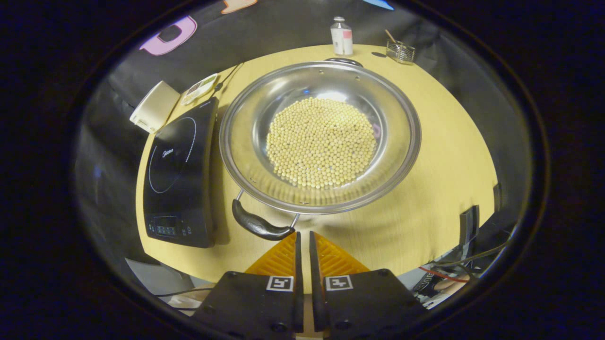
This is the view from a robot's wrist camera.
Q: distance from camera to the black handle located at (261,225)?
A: 5.9 inches
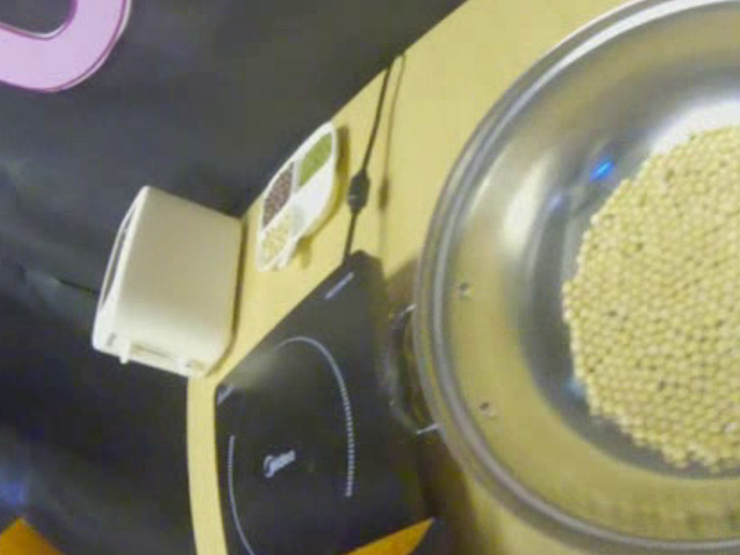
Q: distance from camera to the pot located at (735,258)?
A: 8.9 inches
